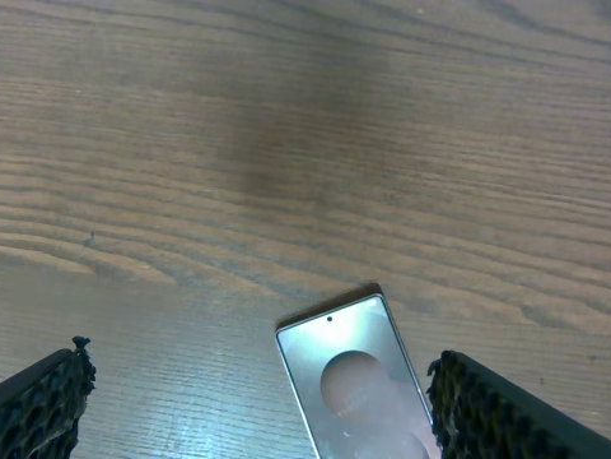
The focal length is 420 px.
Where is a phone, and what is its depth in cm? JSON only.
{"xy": [350, 371], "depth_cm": 27.2}
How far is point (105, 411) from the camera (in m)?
0.281
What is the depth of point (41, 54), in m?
0.322
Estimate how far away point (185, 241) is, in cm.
29.7
